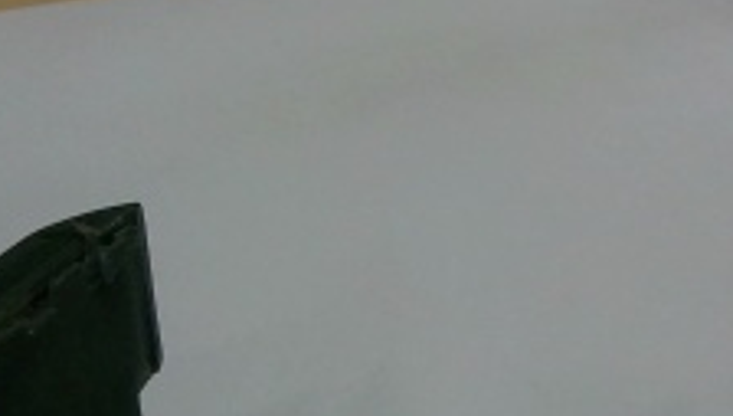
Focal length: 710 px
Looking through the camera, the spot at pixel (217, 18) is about 37.1 centimeters away.
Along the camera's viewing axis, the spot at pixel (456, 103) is 31.0 centimeters out.
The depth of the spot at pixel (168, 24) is 36.3 centimeters.
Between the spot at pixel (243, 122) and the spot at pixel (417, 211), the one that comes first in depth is the spot at pixel (417, 211).
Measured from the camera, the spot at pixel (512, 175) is 27.0 centimeters away.
